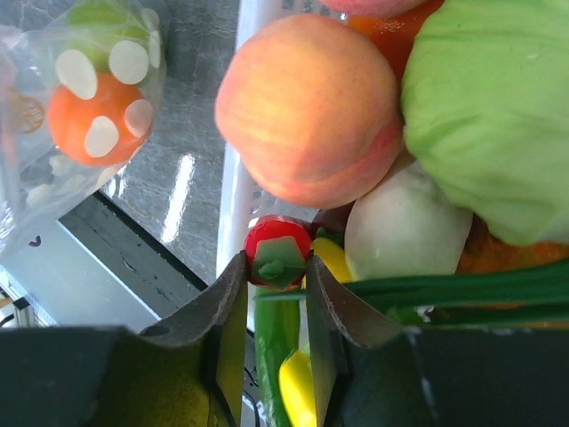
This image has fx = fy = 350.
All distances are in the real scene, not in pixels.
| the spot at pixel column 500, row 264–the spot at pixel column 495, row 314 distance | 0.048 meters |
| the spot at pixel column 212, row 403 range from camera | 0.065 meters |
| camera-to-spot at pixel column 137, row 171 distance | 0.418 meters |
| the spot at pixel column 513, row 342 depth from viewpoint | 0.033 meters |
| more distant of the spot at pixel column 495, row 314 / the spot at pixel column 500, row 264 | the spot at pixel column 500, row 264 |
| measured depth of the spot at pixel column 304, row 143 | 0.125 meters |
| depth reading for the spot at pixel column 67, row 71 | 0.215 meters |
| estimated 3D distance, the spot at pixel column 513, row 342 to the spot at pixel column 67, row 71 | 0.261 meters |
